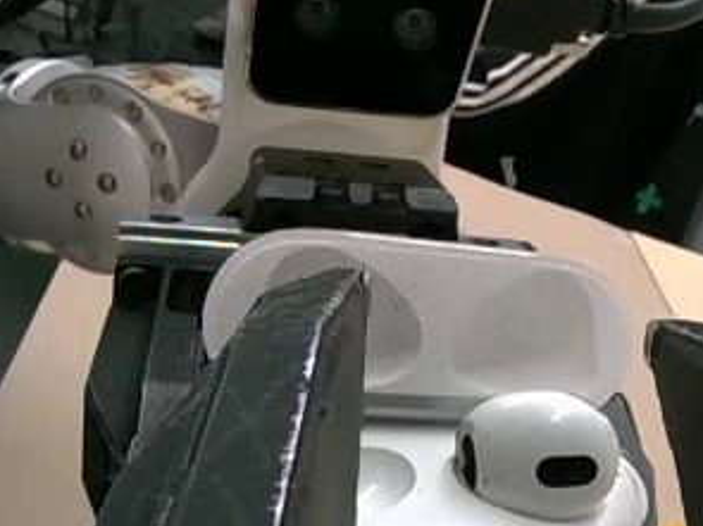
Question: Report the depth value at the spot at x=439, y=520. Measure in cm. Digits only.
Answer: 10.6

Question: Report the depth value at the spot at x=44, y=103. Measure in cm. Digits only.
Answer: 26.3

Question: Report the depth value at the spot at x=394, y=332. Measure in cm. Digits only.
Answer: 11.8

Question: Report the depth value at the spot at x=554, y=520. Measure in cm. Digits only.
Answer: 10.8

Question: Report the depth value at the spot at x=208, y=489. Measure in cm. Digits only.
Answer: 6.3

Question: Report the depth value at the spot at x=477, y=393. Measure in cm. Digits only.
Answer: 11.8

